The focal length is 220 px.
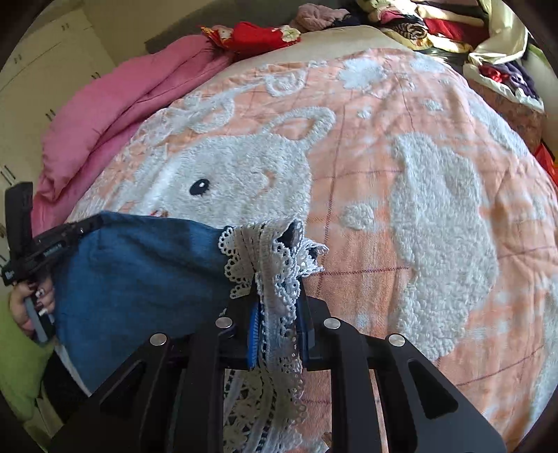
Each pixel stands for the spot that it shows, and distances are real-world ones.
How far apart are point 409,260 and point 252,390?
11.2 cm

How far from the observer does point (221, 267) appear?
5.02 inches

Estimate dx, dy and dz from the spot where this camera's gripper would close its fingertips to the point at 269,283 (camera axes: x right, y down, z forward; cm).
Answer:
(-0.5, -1.2, -3.6)

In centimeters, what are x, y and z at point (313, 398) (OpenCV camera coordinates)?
(1.9, 9.1, 8.7)

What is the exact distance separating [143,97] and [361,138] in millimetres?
766

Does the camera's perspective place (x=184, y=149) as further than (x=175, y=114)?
No

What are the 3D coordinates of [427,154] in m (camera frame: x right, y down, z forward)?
(0.127, -0.064, 0.141)

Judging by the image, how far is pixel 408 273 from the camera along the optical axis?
105 millimetres

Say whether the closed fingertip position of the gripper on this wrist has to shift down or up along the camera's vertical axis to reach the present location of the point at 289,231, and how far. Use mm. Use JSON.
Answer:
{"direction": "up", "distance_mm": 35}

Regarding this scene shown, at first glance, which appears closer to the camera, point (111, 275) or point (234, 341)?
point (234, 341)

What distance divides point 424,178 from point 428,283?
0.080 meters

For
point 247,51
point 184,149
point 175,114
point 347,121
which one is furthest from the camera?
point 247,51

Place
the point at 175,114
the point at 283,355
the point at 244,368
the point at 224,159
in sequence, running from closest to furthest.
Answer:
the point at 244,368, the point at 283,355, the point at 224,159, the point at 175,114

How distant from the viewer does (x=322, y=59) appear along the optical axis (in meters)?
0.393

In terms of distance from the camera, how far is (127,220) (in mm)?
203

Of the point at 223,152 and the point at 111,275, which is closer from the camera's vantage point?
the point at 111,275

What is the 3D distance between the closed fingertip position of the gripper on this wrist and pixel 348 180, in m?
0.092

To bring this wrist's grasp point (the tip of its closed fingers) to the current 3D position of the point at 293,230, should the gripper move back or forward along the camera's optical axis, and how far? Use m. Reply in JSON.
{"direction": "back", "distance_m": 0.031}

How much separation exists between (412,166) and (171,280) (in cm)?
20.3

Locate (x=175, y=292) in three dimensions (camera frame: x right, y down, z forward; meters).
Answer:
(-0.071, 0.045, 0.134)

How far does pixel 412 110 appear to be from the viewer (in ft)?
0.593

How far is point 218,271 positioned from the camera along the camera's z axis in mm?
128

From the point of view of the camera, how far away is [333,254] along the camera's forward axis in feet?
0.412

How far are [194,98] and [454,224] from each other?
0.568 m

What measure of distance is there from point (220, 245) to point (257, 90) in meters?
0.308

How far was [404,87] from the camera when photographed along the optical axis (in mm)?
217

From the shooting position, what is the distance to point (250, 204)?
0.565 ft
